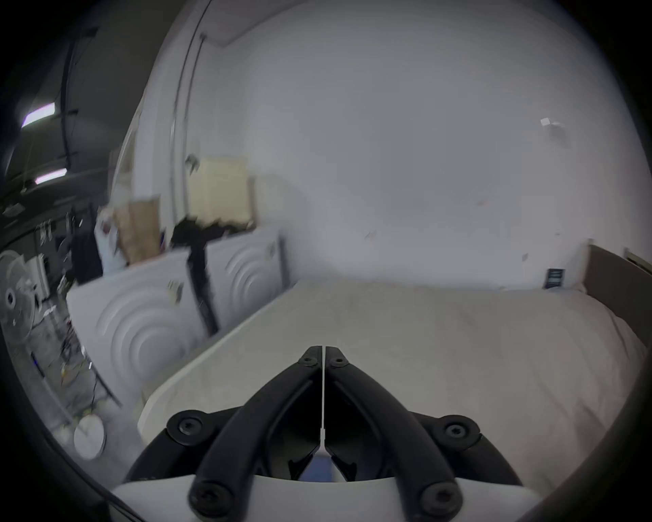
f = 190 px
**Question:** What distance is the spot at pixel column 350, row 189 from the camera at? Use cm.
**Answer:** 109.7

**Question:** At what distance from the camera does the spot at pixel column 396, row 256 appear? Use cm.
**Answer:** 108.6

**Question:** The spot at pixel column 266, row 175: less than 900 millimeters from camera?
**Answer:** Nope.

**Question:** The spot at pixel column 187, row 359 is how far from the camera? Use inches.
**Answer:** 20.5

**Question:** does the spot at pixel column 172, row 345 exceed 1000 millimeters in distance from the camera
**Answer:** Nope.

